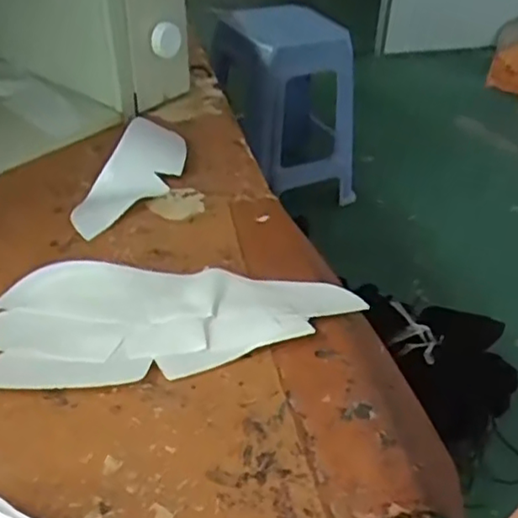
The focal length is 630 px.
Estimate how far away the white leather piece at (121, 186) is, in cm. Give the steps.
Opposite edges: (162, 126), (88, 241)
Actual size ≈ 12.7 cm
Size in pixels = sqrt((162 - 88)^2 + (241 - 126)^2) = 137 px
Distance from the camera = focal length * actual size / size in pixels = 630 * 12.7 / 137 = 58.4 cm
